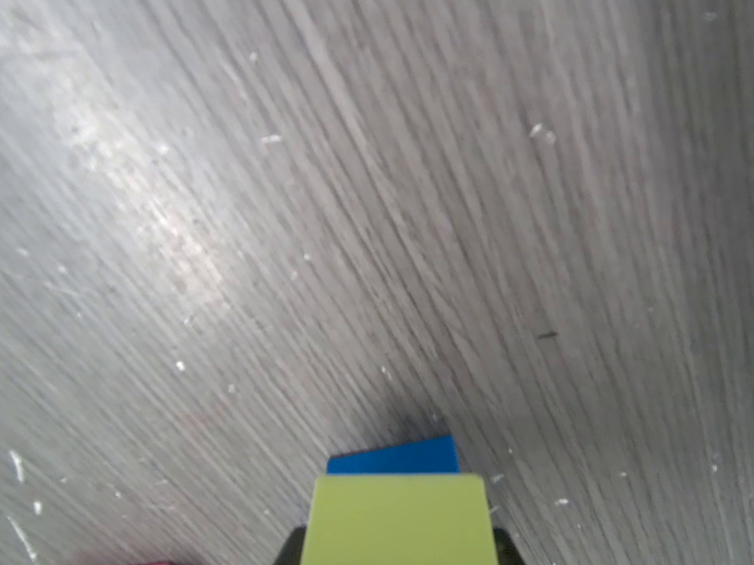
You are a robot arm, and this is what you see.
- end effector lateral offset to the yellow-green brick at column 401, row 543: left 2mm
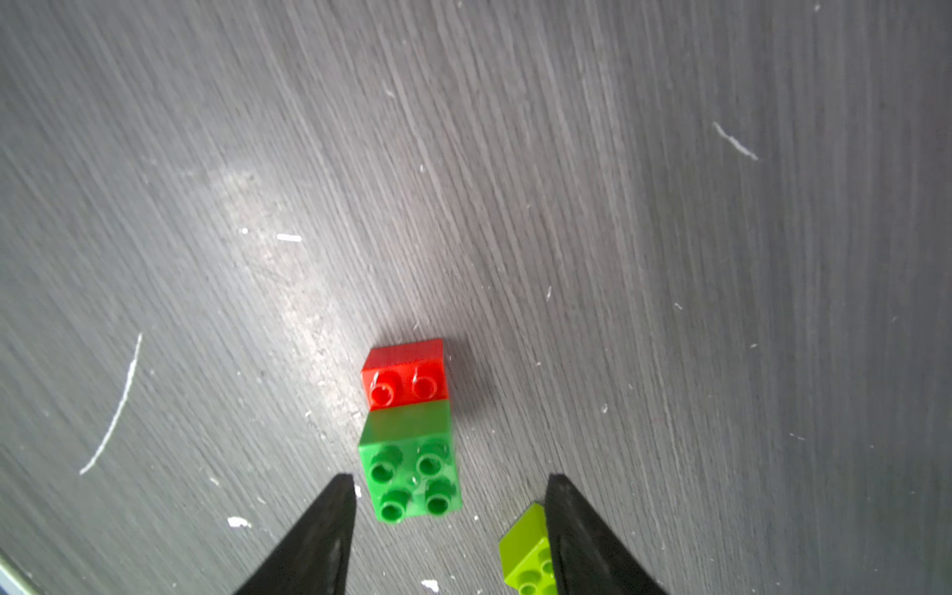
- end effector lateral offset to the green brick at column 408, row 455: left 18mm
